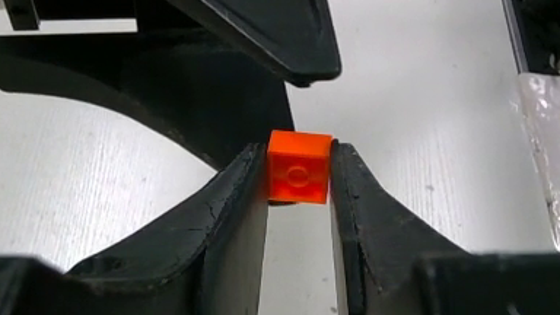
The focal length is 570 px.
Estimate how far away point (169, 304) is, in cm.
4.8
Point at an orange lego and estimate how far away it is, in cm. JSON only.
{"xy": [299, 156], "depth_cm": 14.4}
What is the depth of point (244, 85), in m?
0.203
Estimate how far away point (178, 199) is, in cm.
47.6
